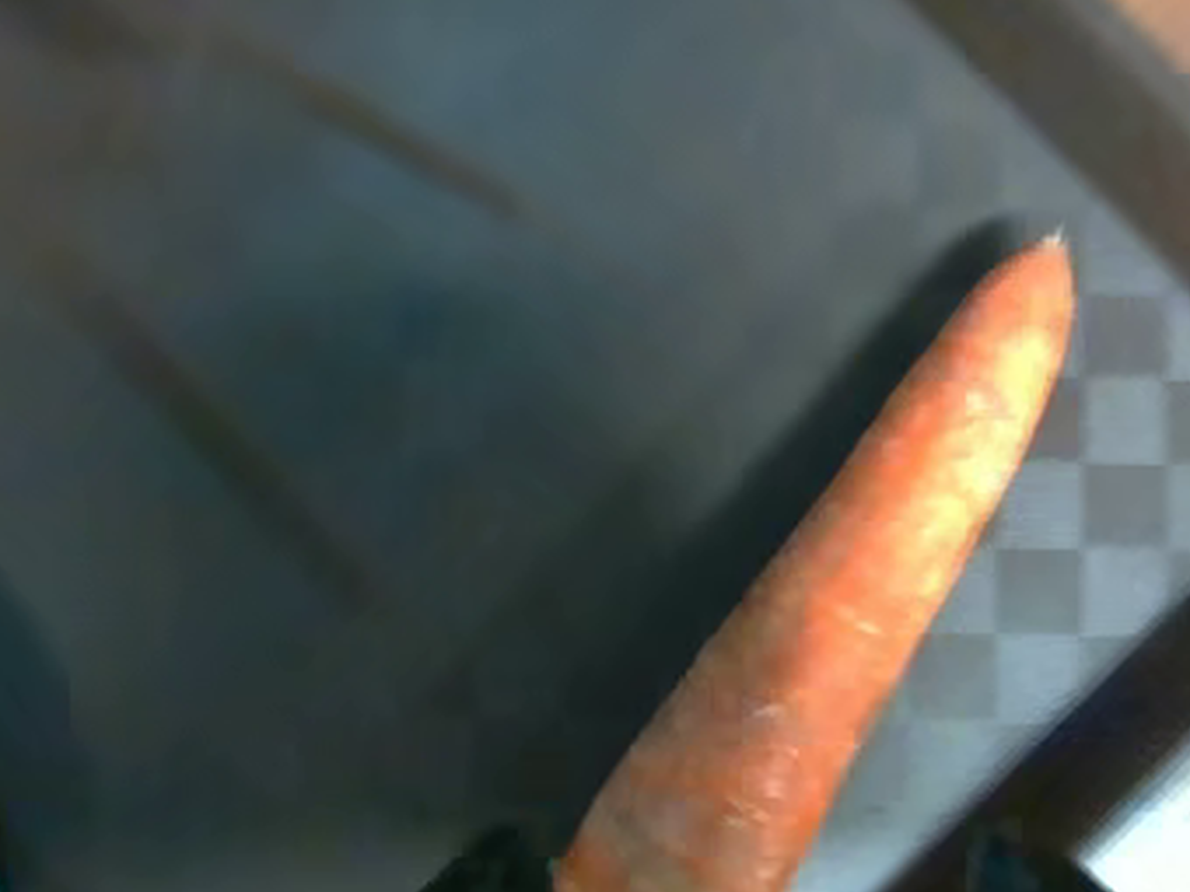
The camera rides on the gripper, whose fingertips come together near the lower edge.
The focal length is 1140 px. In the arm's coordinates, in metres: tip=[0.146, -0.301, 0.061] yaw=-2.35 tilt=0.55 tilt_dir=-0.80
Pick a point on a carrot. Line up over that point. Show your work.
Carrot: at (708, 813)
Spot straight below the gripper: (736, 792)
Offset right in the picture ≈ -0.004 m
Offset up in the picture ≈ -0.002 m
Picture right, in the arm's axes = (cos(yaw), sin(yaw)) = (cos(-2.35), sin(-2.35)) = (-0.703, -0.711)
Picture up, in the arm's axes = (-sin(yaw), cos(yaw)) = (0.711, -0.703)
Move = offset right × picture right + offset up × picture up = -0.004 × (-0.703, -0.711) + (-0.002) × (0.711, -0.703) = (0.001, 0.004) m
Target = tip + move = (0.146, -0.301) + (0.001, 0.004) = (0.147, -0.297) m
Distance to move = √(0.001² + 0.004²) = 0.004 m
Already lined up (within 0.02 m)? 0.004 < 0.02, so yes
